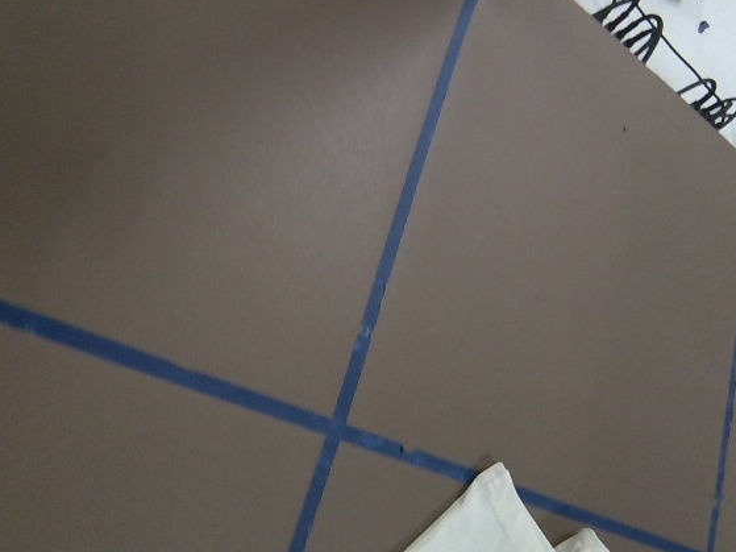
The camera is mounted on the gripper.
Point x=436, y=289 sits 0.399m from the camera.
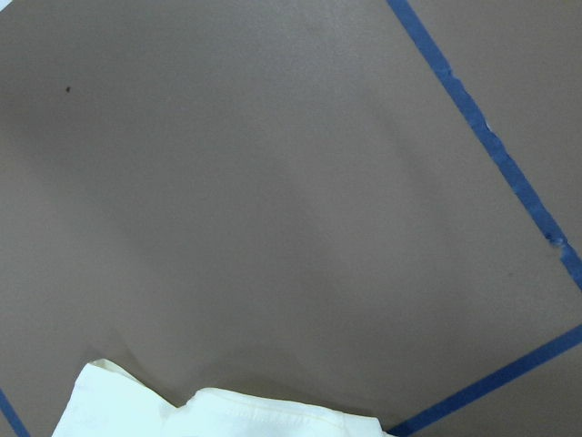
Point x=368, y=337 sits 0.277m from the camera.
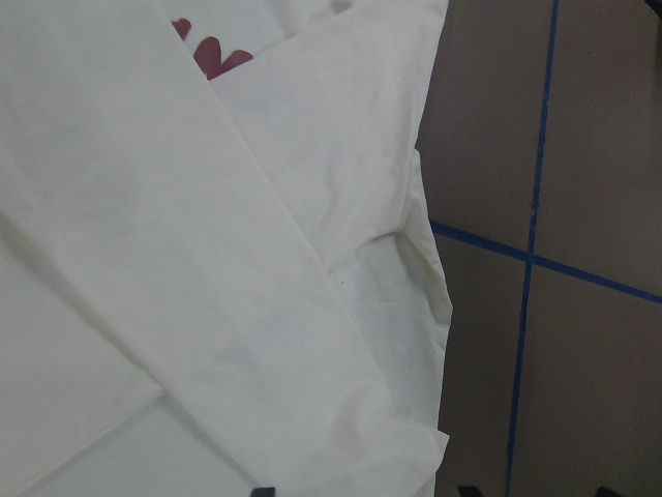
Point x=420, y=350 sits 0.409m from the camera.
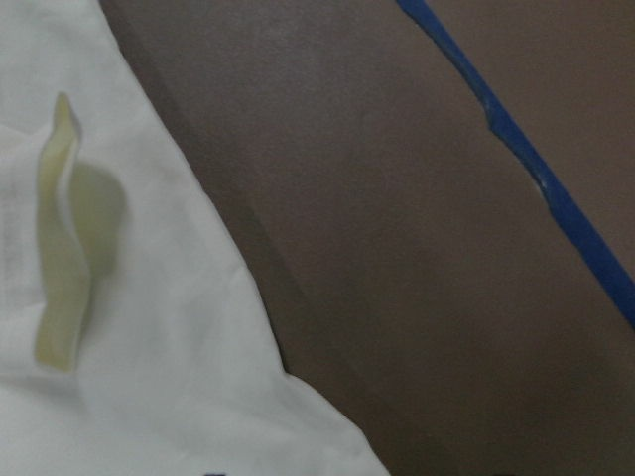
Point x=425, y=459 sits 0.167m from the camera.
